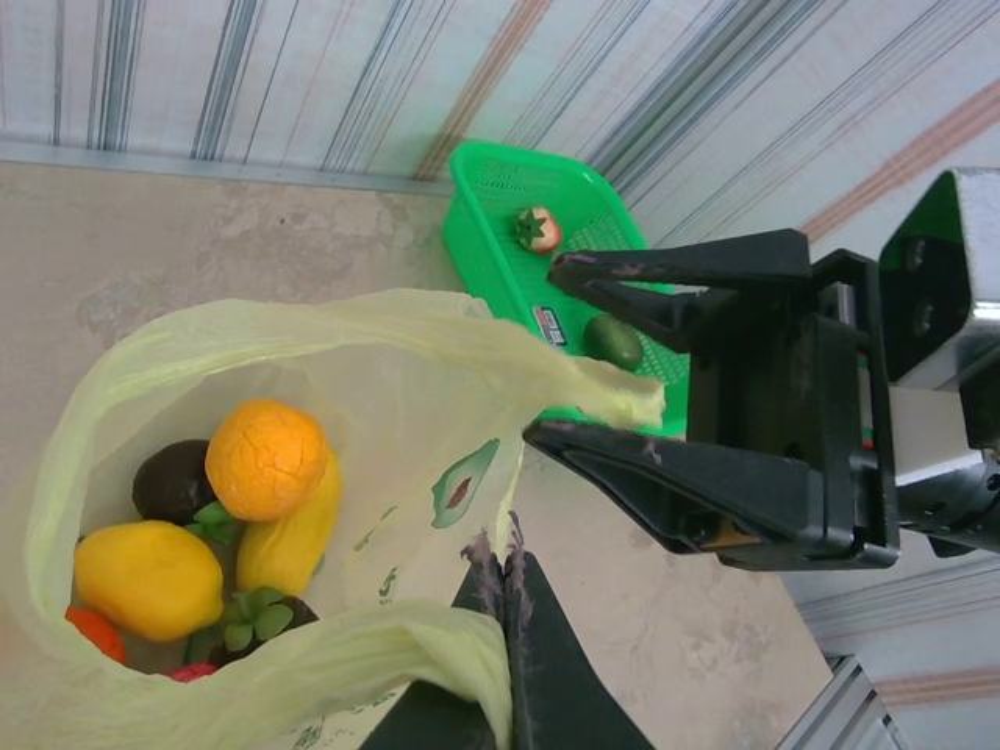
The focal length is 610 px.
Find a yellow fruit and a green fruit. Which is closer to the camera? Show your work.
Yellow fruit: pixel (147, 574), depth ≈ 33.7 cm
Green fruit: pixel (613, 342), depth ≈ 71.2 cm
Compare the depths: 33.7 < 71.2
Closer to the camera: yellow fruit
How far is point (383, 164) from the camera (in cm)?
72.3
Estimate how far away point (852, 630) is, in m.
0.751
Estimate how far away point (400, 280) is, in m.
0.642
